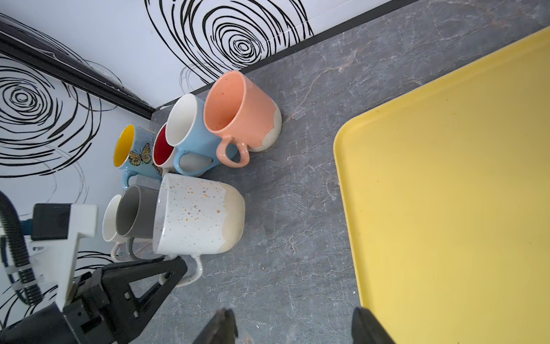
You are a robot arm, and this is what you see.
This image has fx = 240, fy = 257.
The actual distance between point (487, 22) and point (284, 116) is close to 269 mm.
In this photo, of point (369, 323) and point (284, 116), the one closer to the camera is point (369, 323).
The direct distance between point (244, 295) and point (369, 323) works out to 316 mm.
